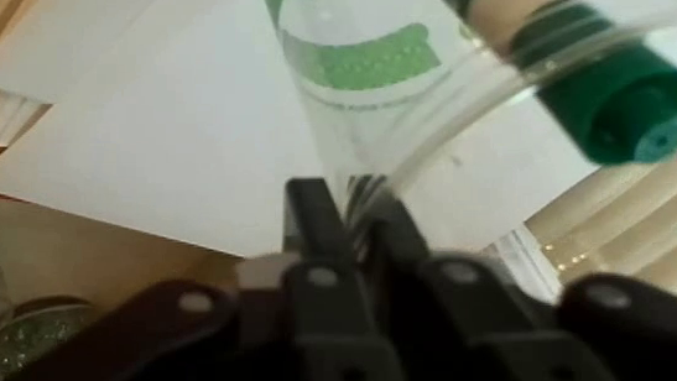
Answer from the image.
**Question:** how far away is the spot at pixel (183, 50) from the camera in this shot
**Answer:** 28.1 cm.

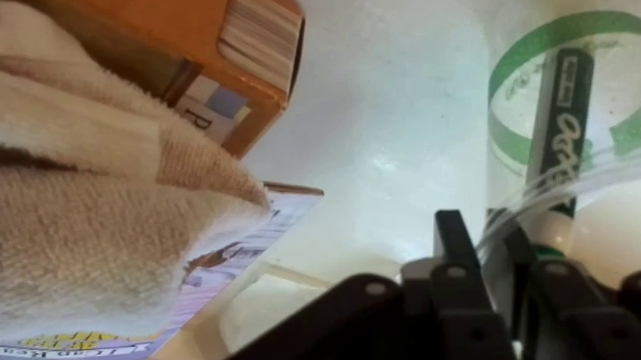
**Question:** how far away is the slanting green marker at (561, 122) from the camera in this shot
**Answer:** 16.3 cm.

